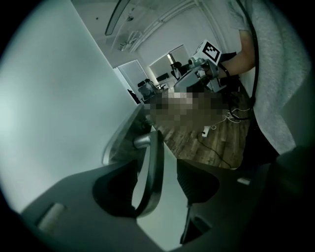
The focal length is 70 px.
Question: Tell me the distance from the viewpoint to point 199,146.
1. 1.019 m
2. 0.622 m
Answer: 1

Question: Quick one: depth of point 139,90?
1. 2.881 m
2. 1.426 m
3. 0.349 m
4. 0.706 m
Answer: 1

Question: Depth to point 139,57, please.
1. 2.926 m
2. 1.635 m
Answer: 1

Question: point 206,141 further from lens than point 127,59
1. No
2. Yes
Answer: 1

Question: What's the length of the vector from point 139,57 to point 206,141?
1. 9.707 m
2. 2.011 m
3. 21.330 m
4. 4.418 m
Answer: 4

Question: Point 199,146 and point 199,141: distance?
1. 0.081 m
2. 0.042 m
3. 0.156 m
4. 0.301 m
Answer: 1

